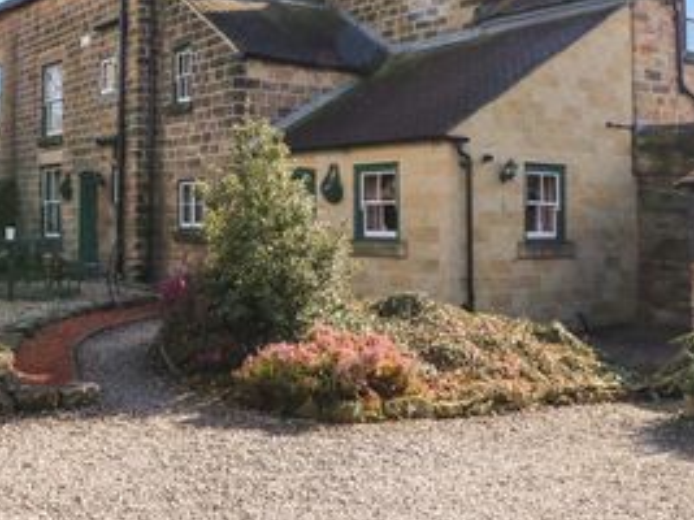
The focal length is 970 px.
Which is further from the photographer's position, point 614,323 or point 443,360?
point 614,323

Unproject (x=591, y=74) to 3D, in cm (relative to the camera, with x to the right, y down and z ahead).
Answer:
(407, -319, 1696)

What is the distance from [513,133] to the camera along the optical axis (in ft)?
52.0

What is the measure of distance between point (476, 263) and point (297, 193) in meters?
5.27

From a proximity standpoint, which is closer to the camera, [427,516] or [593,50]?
[427,516]

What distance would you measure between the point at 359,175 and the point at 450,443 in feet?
27.4

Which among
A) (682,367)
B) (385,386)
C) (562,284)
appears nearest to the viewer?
(385,386)

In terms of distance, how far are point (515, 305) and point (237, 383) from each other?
7.28 metres

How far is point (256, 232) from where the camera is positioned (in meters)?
10.7

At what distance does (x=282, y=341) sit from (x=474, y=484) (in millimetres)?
3661

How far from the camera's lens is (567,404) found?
10.7 metres

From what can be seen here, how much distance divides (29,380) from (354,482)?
4.11m

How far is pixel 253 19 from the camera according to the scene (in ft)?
65.0

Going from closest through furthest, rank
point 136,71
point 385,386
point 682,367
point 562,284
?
point 385,386, point 682,367, point 562,284, point 136,71

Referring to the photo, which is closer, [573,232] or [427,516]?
[427,516]

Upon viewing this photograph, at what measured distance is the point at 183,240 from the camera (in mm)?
19533

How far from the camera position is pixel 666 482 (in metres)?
7.76

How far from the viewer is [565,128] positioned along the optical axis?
16.6 metres

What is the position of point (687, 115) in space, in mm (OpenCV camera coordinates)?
(6094, -2703, 18641)

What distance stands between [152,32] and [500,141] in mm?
8294

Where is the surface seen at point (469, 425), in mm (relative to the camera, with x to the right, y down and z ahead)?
(1060, 1460, 9364)

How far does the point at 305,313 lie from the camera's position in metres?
10.8

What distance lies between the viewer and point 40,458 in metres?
7.26
